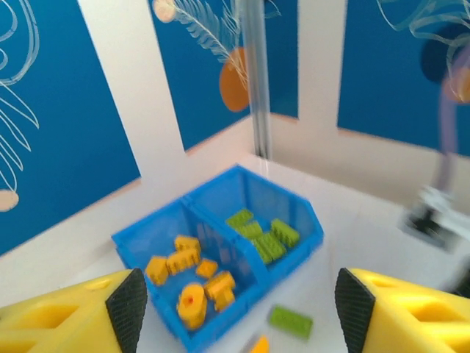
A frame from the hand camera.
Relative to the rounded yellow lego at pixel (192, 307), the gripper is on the right.
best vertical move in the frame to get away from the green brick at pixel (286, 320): up
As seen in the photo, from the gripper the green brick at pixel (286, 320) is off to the right.
